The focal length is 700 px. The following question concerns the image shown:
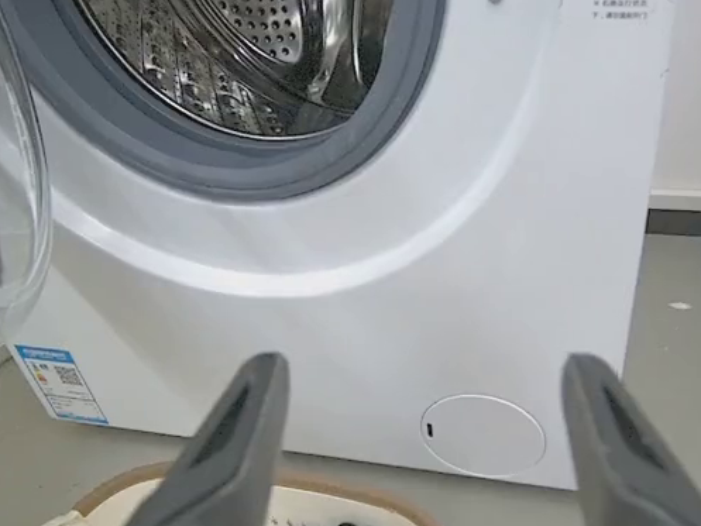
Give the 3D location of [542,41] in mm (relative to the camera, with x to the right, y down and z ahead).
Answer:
(115, -132, 420)

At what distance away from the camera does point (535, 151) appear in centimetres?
44.2

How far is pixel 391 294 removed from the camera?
54.5cm

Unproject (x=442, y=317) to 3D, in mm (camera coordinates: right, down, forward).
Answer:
(73, 43, 543)

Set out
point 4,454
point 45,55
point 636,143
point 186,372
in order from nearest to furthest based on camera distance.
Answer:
point 636,143 → point 45,55 → point 186,372 → point 4,454

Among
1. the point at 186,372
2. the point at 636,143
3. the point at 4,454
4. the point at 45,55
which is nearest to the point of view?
the point at 636,143

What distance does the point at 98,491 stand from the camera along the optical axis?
537 millimetres

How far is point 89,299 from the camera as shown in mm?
658

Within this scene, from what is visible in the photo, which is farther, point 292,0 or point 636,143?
point 292,0

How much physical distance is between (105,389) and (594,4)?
0.59 metres

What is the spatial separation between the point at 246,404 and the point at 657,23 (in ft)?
1.20

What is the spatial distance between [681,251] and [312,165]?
66.5 centimetres

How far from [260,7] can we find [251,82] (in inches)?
3.35

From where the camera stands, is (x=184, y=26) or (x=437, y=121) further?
(x=184, y=26)

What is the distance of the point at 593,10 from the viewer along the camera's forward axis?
38.6cm

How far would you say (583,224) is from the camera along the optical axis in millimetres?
460

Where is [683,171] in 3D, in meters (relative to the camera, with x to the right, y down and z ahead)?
(0.455, -0.127, 0.927)

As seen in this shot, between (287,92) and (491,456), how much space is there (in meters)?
0.53

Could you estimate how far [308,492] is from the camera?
1.702 feet

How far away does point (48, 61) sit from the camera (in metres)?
0.55

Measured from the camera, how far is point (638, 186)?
1.422 ft

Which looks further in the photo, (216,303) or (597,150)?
(216,303)

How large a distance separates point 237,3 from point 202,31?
0.05 meters
